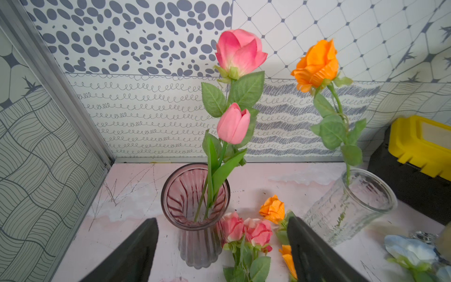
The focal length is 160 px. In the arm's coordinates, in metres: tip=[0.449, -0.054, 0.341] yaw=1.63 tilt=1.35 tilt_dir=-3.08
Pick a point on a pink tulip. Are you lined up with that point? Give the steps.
Pink tulip: pixel (235, 119)
Going straight down, the gripper lands: below the image
Offset right in the image ≈ 0.016 m
Offset up in the image ≈ 0.115 m
Image right, in the arm's axes = (cos(yaw), sin(yaw)) = (cos(1.63), sin(1.63)) = (-0.059, 0.998)
Image up, in the arm's axes = (-sin(yaw), cos(yaw)) = (-0.998, -0.059)
Move = offset right · image right + offset up · image up = 0.016 · (-0.059, 0.998) + 0.115 · (-0.998, -0.059) = (-0.116, 0.009) m
Target = tip + move = (0.449, -0.054) + (-0.116, 0.009) = (0.333, -0.045) m
Distance to move = √((-0.116)² + 0.009²) = 0.116 m
Lined up (within 0.02 m)? 0.116 ≥ 0.02, so no
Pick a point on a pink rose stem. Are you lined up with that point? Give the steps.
Pink rose stem: pixel (204, 188)
Going straight down, the gripper lands: below the image
Offset right in the image ≈ -0.027 m
Offset up in the image ≈ 0.106 m
Image right, in the arm's axes = (cos(yaw), sin(yaw)) = (cos(1.63), sin(1.63)) = (-0.059, 0.998)
Image up, in the arm's axes = (-sin(yaw), cos(yaw)) = (-0.998, -0.059)
Move = offset right · image right + offset up · image up = -0.027 · (-0.059, 0.998) + 0.106 · (-0.998, -0.059) = (-0.104, -0.033) m
Target = tip + move = (0.449, -0.054) + (-0.104, -0.033) = (0.345, -0.087) m
Distance to move = √((-0.104)² + (-0.033)²) = 0.109 m
Lined up (within 0.02 m)? 0.109 ≥ 0.02, so no
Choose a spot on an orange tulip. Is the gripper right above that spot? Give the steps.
Orange tulip: pixel (317, 67)
Going straight down, the gripper lands: below the image
Offset right in the image ≈ 0.132 m
Offset up in the image ≈ 0.189 m
Image right, in the arm's axes = (cos(yaw), sin(yaw)) = (cos(1.63), sin(1.63)) = (-0.059, 0.998)
Image up, in the arm's axes = (-sin(yaw), cos(yaw)) = (-0.998, -0.059)
Move = offset right · image right + offset up · image up = 0.132 · (-0.059, 0.998) + 0.189 · (-0.998, -0.059) = (-0.196, 0.121) m
Target = tip + move = (0.449, -0.054) + (-0.196, 0.121) = (0.253, 0.067) m
Distance to move = √((-0.196)² + 0.121²) = 0.230 m
Lined up (within 0.02 m)? 0.230 ≥ 0.02, so no
